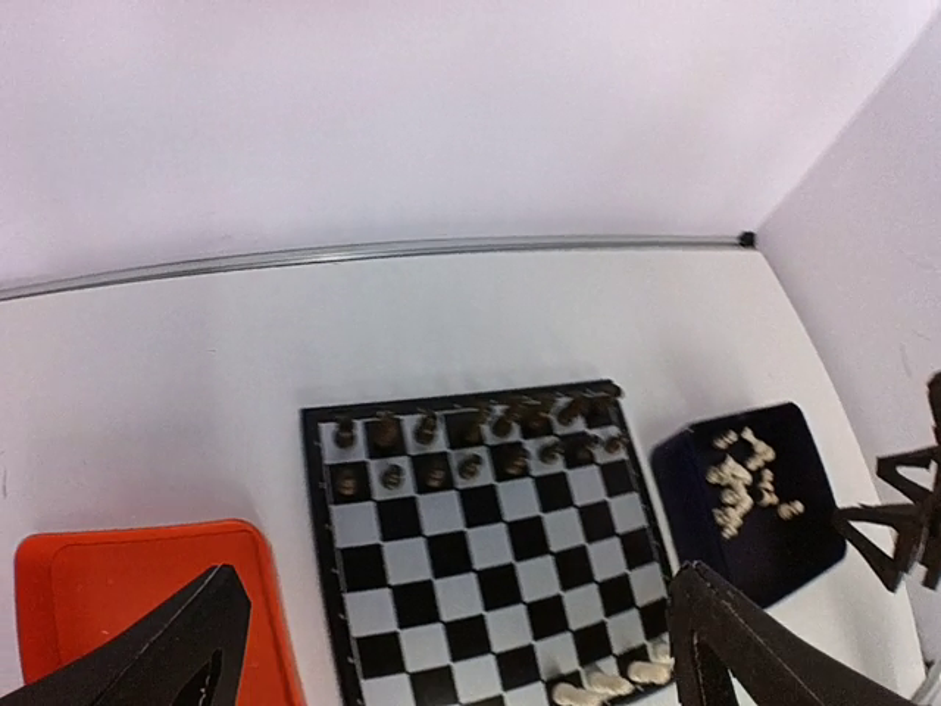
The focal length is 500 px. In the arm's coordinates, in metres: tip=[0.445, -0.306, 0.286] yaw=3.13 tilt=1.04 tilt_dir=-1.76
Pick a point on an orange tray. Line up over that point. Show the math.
Orange tray: pixel (86, 584)
Where the gripper would land: (349, 620)
Offset right in the picture ≈ -0.201 m
Offset up in the picture ≈ -0.008 m (measured parallel to the ground, though from here the point appears above the landing spot)
Picture right, in the arm's axes = (cos(yaw), sin(yaw)) = (cos(3.13), sin(3.13)) = (-1.000, 0.012)
Picture up, in the arm's axes = (-sin(yaw), cos(yaw)) = (-0.012, -1.000)
Move = offset right · picture right + offset up · picture up = -0.201 · (-1.000, 0.012) + (-0.008) · (-0.012, -1.000) = (0.201, 0.006) m
Goal = tip + move = (0.445, -0.306) + (0.201, 0.006) = (0.646, -0.300) m
Length of the move = √(0.201² + 0.006²) = 0.201 m
Lined up to begin with (within 0.02 m)? 0.201 ≥ 0.02, so no
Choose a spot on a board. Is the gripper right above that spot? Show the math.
Board: pixel (494, 581)
Where the gripper would land: (349, 620)
Offset right in the picture ≈ 0.104 m
Offset up in the picture ≈ 0.032 m
Picture right, in the arm's axes = (cos(yaw), sin(yaw)) = (cos(3.13), sin(3.13)) = (-1.000, 0.012)
Picture up, in the arm's axes = (-sin(yaw), cos(yaw)) = (-0.012, -1.000)
Move = offset right · picture right + offset up · picture up = 0.104 · (-1.000, 0.012) + 0.032 · (-0.012, -1.000) = (-0.104, -0.031) m
Goal = tip + move = (0.445, -0.306) + (-0.104, -0.031) = (0.341, -0.337) m
Length of the move = √((-0.104)² + (-0.031)²) = 0.109 m
Lined up (within 0.02 m)? 0.109 ≥ 0.02, so no
